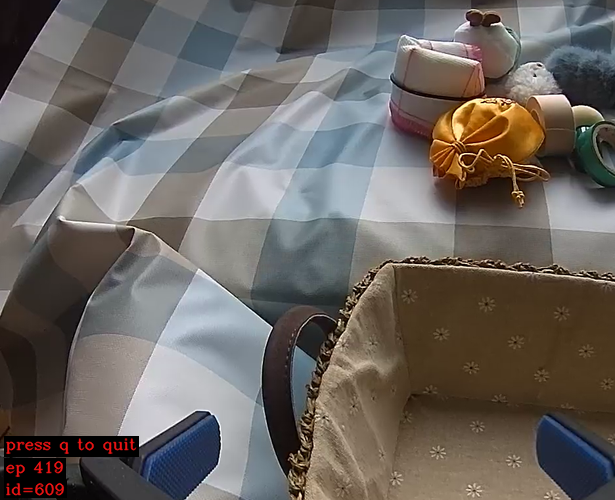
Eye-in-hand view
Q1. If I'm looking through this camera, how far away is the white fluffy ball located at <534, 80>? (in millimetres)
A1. Close to 360mm.

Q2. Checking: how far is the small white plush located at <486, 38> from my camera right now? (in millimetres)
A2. Roughly 386mm.

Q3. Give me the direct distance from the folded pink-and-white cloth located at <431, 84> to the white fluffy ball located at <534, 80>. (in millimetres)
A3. That's roughly 88mm.

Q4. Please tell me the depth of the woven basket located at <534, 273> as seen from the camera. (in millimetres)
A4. About 254mm from the camera.

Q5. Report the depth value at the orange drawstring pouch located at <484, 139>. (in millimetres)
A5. That's 327mm.

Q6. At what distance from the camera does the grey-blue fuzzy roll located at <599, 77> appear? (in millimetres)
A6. The camera is 324mm from the grey-blue fuzzy roll located at <599, 77>.

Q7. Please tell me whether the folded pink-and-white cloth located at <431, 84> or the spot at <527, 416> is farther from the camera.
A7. It's the folded pink-and-white cloth located at <431, 84>.

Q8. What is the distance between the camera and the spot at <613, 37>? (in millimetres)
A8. Maybe 473mm.

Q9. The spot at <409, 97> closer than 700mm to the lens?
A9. Yes.

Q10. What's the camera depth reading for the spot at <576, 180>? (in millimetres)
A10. Close to 310mm.

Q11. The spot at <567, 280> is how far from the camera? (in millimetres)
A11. Close to 249mm.

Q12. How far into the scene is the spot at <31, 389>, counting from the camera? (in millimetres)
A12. 356mm from the camera.

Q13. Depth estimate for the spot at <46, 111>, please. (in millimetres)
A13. Roughly 487mm.

